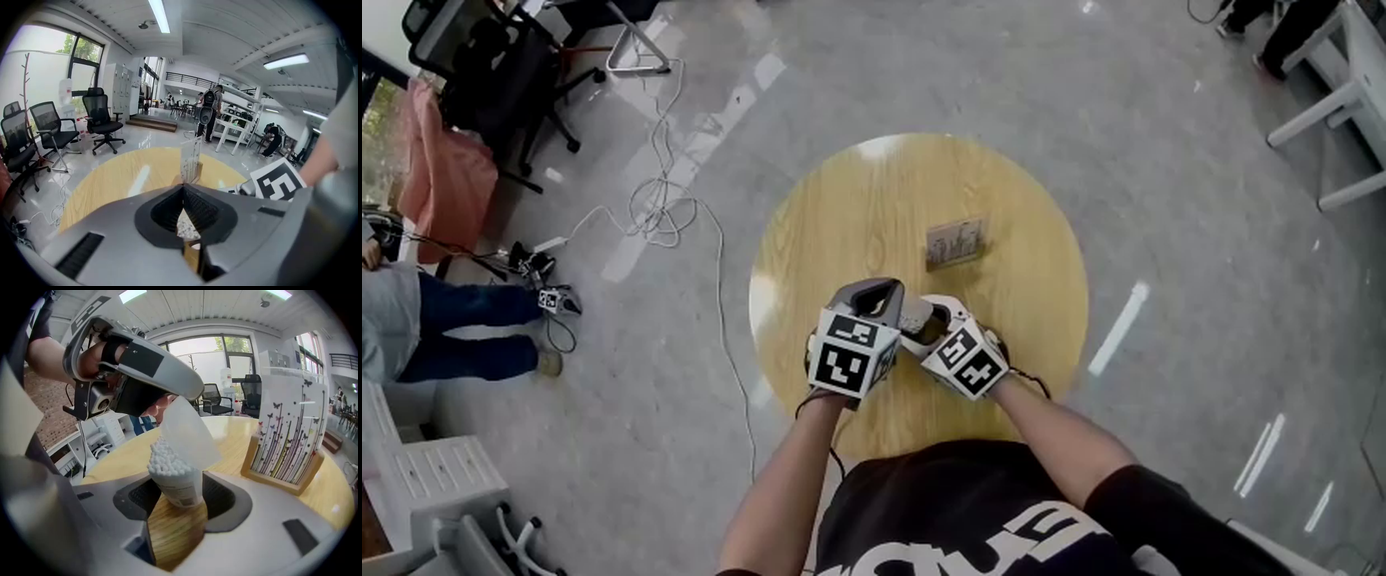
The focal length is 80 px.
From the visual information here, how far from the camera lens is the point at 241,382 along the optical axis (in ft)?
4.558

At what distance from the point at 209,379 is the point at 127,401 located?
9.105ft

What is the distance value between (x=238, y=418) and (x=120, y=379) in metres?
0.362

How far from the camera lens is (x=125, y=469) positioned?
15.6cm

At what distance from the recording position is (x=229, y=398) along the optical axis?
155.2 cm

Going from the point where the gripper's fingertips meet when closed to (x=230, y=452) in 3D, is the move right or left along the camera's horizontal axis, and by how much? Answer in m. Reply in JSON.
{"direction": "right", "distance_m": 0.106}

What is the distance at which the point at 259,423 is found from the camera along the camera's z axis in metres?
0.089

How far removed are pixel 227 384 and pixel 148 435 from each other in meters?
2.203

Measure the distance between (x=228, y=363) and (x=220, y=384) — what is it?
72.3 centimetres

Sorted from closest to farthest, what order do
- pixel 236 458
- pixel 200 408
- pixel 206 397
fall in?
pixel 236 458 → pixel 206 397 → pixel 200 408

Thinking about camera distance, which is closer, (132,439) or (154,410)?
(154,410)

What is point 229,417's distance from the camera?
307mm

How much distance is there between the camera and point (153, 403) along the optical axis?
11.7 cm

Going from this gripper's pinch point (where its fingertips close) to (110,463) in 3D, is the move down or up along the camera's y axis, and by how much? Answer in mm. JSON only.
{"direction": "down", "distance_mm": 35}

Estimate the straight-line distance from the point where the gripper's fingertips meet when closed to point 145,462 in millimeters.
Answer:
99

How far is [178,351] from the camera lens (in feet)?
6.658

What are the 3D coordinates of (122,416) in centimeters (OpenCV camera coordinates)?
(-169.0, -39.9, 212.0)

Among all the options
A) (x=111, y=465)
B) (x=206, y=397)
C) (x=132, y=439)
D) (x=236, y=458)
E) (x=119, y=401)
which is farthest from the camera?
(x=206, y=397)

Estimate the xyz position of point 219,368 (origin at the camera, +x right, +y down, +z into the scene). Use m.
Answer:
(1.130, -1.856, 2.067)

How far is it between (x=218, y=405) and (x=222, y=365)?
4.545 ft

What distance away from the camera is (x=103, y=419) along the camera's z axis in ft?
5.029

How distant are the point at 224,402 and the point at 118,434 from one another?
2854 millimetres

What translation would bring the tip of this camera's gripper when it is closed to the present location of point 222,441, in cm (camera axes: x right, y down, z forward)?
(10.6, -2.6, 8.5)

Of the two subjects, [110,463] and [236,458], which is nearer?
[236,458]

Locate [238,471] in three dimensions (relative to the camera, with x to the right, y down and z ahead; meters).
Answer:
(0.092, 0.067, 0.115)

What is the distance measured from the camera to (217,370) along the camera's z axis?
2096 mm

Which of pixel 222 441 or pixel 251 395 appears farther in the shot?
pixel 251 395
